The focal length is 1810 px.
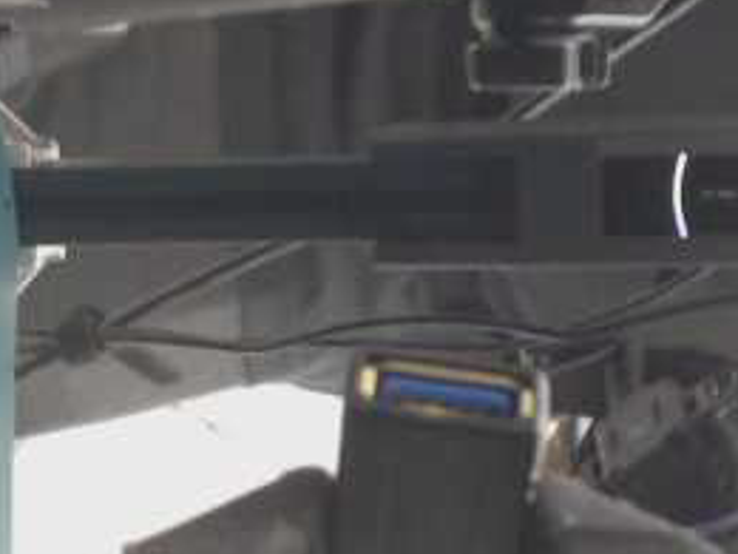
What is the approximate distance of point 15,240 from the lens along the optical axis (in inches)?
19.56

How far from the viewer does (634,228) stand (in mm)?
450

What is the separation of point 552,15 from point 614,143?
61mm

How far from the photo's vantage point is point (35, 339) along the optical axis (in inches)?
21.37

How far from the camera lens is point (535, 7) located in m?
0.495

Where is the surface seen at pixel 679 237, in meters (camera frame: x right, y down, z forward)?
(0.077, -0.010, 0.449)

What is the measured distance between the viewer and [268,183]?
0.469 meters

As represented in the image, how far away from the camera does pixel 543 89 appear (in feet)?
1.660

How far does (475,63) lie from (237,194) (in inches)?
3.17

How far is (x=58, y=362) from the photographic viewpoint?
54.4cm

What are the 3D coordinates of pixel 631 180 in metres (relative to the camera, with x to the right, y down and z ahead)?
(0.065, -0.024, 0.449)

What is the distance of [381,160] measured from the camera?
1.514ft

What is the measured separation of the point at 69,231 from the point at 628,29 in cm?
16.9

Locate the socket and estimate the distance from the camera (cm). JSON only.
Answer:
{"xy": [427, 512], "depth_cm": 15.5}
